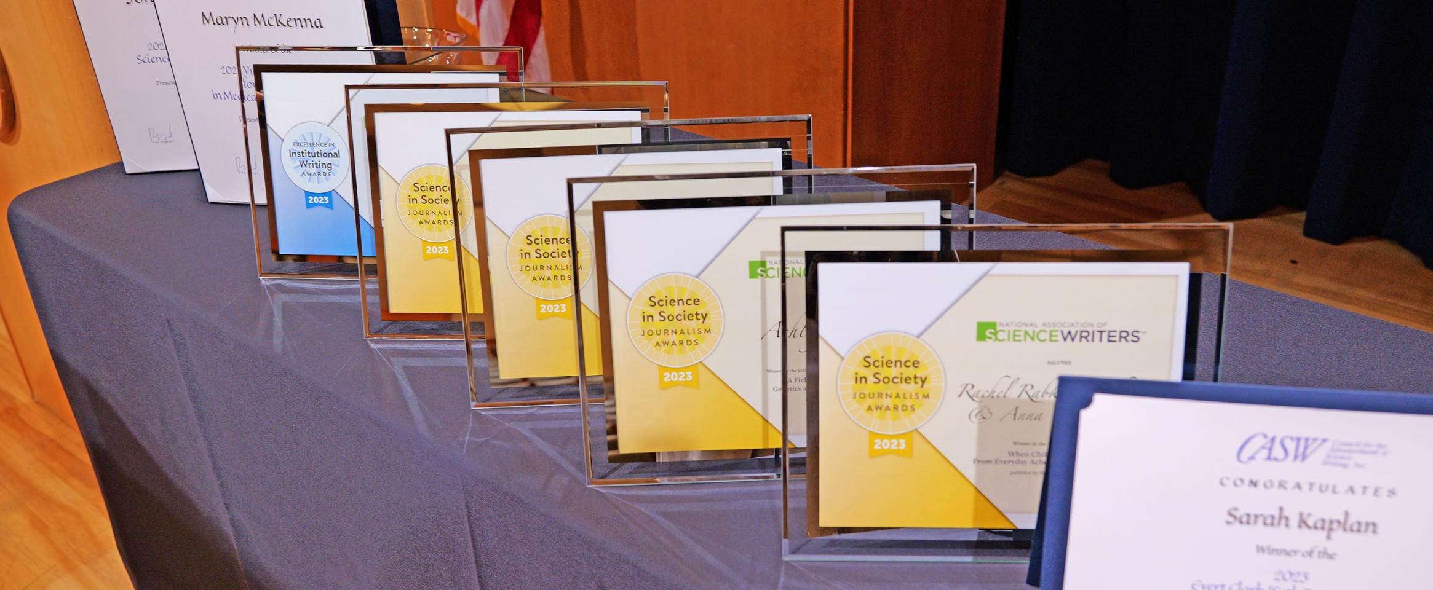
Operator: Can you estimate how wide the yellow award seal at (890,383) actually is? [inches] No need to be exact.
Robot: Approx. 3 inches.
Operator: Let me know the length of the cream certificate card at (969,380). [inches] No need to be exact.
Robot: Approx. 12 inches.
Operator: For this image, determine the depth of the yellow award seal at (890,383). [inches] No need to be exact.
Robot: Approx. 38 inches.
